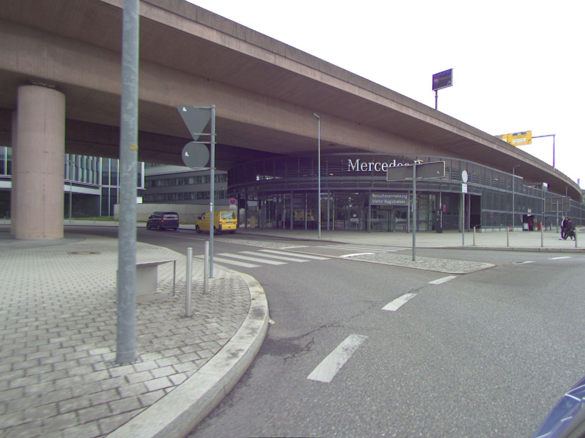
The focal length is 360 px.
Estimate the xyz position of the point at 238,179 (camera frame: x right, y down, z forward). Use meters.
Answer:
(-6.12, -4.32, 41.00)

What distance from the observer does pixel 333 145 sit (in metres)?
33.1

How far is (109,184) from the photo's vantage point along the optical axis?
68.3 meters

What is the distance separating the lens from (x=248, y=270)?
32.9 ft

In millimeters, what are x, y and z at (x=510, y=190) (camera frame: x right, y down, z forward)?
(27697, -3484, 46610)

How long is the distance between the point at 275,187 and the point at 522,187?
3600cm

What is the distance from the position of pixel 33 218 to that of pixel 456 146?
44295 millimetres

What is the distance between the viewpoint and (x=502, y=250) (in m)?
16.2

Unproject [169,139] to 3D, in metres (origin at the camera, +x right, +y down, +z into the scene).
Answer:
(-12.71, -7.90, 37.19)

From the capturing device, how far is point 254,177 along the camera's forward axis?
38.3 meters

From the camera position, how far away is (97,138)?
32665 millimetres

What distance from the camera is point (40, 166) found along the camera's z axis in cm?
1743

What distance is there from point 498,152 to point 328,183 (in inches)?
1189

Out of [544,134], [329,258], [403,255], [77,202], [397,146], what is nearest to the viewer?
[329,258]

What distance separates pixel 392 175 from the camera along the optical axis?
13459 millimetres

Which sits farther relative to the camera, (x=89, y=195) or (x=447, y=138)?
(x=89, y=195)

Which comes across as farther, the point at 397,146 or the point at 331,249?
the point at 397,146

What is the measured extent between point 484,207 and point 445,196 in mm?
4100

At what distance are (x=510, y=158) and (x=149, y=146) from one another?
51.2 meters

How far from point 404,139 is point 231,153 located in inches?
762

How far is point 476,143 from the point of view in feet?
147

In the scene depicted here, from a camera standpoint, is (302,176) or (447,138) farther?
(447,138)

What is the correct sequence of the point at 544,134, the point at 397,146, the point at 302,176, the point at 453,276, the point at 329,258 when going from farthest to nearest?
1. the point at 544,134
2. the point at 397,146
3. the point at 302,176
4. the point at 329,258
5. the point at 453,276
